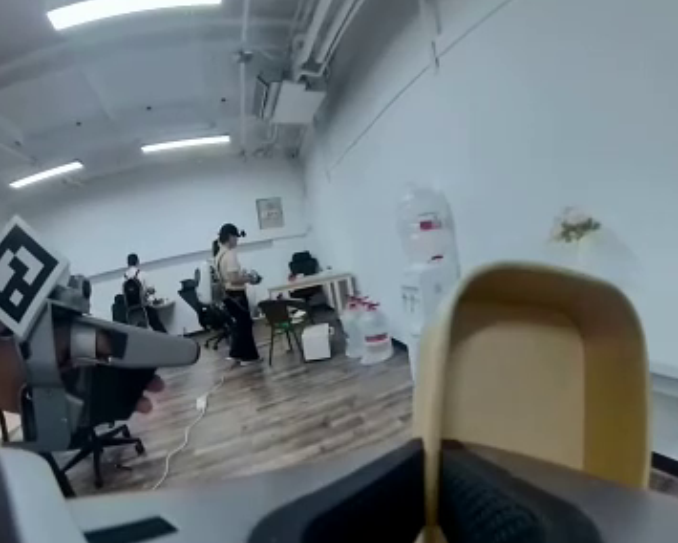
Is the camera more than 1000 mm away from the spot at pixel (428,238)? Yes
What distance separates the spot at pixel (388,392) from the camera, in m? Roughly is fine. 1.90 m
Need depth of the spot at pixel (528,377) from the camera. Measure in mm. 115 mm
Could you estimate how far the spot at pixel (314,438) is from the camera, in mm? 1576 mm
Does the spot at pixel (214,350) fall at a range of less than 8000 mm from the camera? Yes
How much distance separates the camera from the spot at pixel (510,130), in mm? 1114 mm
